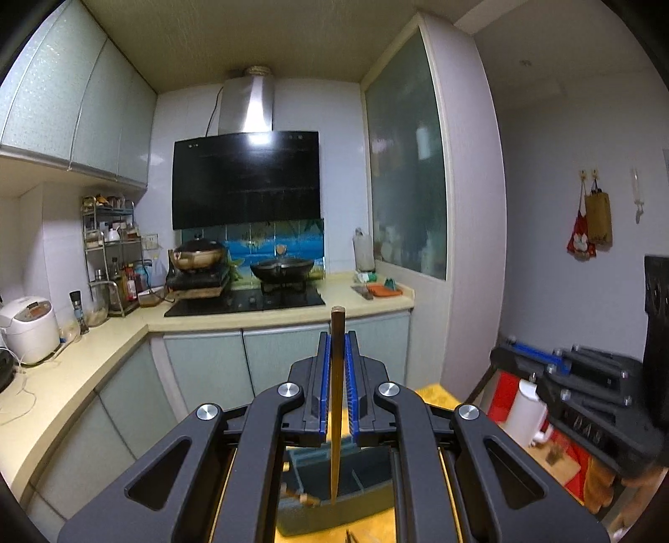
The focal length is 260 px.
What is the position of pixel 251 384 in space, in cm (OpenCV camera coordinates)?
(-36.2, 47.3, 103.2)

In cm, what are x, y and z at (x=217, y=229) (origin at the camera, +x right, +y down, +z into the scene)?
(-68.2, -28.0, 139.0)

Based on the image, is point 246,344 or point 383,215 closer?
point 246,344

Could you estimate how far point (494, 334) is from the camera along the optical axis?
3.155ft

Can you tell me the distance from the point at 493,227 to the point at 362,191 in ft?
2.94

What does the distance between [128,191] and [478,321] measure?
1.89 metres

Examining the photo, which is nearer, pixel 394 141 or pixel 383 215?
pixel 394 141

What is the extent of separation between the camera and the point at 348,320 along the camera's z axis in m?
1.07

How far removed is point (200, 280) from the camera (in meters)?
1.04

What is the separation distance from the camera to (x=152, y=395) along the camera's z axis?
0.81m

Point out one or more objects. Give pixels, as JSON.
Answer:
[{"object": "dark green utensil holder", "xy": [309, 518]}, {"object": "brown wooden chopstick", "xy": [335, 438]}]

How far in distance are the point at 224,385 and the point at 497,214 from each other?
135.8cm

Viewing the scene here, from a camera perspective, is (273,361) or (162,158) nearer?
(273,361)

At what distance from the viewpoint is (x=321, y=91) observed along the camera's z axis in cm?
136.8

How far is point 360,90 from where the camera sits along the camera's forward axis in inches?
55.96

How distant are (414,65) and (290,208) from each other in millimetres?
983

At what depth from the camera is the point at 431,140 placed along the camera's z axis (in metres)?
0.85

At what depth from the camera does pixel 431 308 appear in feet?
3.26
